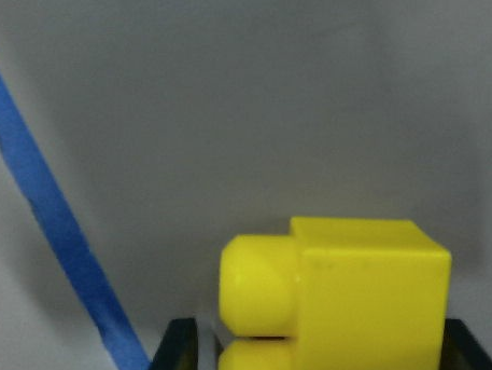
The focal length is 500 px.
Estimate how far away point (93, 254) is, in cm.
14.9
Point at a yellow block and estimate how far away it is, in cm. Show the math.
Pixel: (354, 290)
Endpoints: (221, 314), (443, 319)
Apparent size = sqrt((443 - 221)^2 + (319 - 314)^2) = 222 px
Real size: about 5.8 cm
Distance = focal length * real size / apparent size = 500 * 5.8 / 222 = 13.1 cm
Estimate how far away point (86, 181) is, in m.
0.15
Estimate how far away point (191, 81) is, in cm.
14.3
